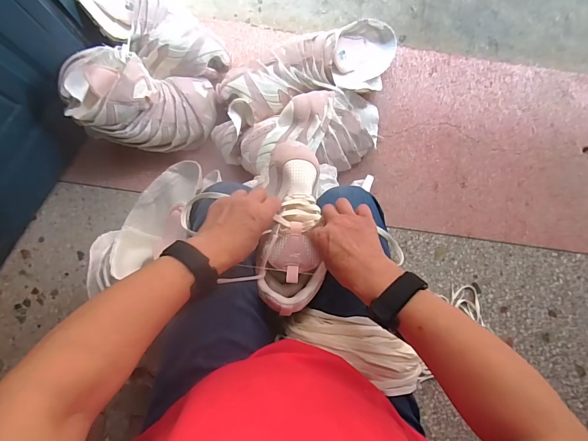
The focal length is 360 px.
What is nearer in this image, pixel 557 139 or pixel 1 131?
pixel 1 131

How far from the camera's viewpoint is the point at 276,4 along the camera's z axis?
108.6 centimetres

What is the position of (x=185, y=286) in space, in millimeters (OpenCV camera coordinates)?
(-106, 65, 354)

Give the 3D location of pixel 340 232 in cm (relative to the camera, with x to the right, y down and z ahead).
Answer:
(5.6, 1.4, 43.2)

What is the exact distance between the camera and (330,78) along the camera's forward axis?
33.98 inches

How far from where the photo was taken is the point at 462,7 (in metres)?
1.153

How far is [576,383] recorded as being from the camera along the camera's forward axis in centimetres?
98.3

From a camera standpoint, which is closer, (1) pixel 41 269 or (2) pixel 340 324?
(2) pixel 340 324

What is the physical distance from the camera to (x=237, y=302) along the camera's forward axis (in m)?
0.480

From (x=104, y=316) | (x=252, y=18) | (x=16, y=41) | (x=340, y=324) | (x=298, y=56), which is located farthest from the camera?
(x=252, y=18)

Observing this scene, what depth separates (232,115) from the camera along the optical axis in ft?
2.692

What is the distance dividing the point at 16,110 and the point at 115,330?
0.642m

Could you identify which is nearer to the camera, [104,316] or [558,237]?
[104,316]

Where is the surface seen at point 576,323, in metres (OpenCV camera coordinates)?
(0.777, 0.282, 0.995)

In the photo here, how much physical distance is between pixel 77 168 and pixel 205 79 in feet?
1.311

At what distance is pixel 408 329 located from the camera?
35.7cm

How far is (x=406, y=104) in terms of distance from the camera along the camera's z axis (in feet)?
3.335

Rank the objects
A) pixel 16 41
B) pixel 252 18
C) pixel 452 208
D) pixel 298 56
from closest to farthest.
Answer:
pixel 16 41, pixel 298 56, pixel 452 208, pixel 252 18

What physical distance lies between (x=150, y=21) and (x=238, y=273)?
74.2 cm

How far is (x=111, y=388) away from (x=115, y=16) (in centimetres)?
90.6

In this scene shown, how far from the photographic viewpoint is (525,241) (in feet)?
3.251

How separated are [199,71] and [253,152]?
0.797 feet

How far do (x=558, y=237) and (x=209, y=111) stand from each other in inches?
39.67
